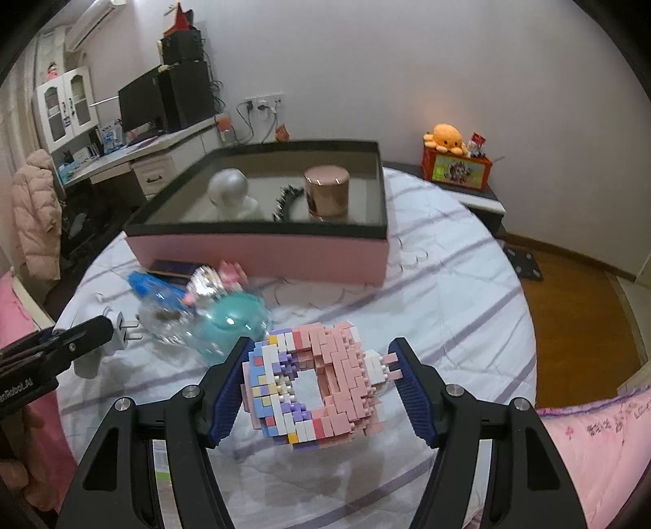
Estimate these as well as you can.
The direct distance between the surface at 140,100 and the surface at 438,173 works out to 180 cm.
The distance of the surface at 383,82 from the surface at 347,187 is about 113 cm.
The distance separating the surface at 266,387 and the surface at 454,271 is roughly 20 cm.
Of the pair the surface at 454,271 and the surface at 140,100, the one farther out is the surface at 140,100.
Between the surface at 438,173 and the surface at 266,387, the greater distance from the camera belongs to the surface at 438,173.
In terms of distance to the camera, between the surface at 425,128 and the surface at 347,187 the larger belongs to the surface at 425,128.
Measured from the camera, the surface at 383,82 is 92 cm away.
